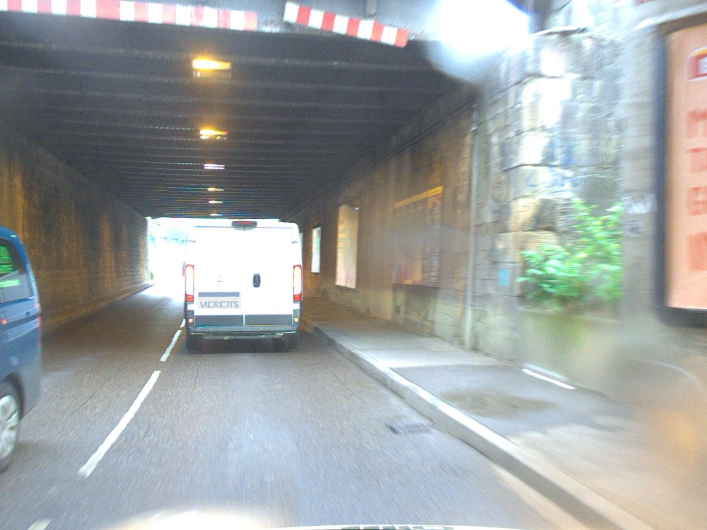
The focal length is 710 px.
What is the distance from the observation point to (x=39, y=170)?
18.7m

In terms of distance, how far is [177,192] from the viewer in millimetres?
31673

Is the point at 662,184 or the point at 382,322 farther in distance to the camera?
the point at 382,322

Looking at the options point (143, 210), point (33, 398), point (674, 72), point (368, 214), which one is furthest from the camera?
point (143, 210)

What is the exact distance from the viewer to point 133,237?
3924cm

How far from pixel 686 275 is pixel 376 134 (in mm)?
12054

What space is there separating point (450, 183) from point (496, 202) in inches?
87.9

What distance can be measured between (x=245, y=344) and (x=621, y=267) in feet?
20.9

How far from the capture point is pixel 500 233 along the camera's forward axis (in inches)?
416

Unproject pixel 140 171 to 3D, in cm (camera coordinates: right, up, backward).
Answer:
(-721, 303, -2420)

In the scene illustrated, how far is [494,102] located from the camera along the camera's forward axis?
1095cm

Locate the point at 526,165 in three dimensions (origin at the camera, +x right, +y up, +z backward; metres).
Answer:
(2.40, 1.31, -9.82)

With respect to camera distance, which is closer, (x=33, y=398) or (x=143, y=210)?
(x=33, y=398)

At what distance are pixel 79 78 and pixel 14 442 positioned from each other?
8.57 metres

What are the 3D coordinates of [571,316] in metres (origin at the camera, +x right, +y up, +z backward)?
(2.60, -0.59, -8.51)

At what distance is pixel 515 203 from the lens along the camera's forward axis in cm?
1018

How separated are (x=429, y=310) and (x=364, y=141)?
6996mm

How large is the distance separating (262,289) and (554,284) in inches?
200

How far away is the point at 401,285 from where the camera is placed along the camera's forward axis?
16093mm

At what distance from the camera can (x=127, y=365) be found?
1118 centimetres

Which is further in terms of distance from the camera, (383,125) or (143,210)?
(143,210)

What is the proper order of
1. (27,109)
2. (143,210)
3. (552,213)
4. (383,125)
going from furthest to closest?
(143,210), (383,125), (27,109), (552,213)

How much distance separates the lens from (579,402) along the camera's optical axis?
7389 millimetres
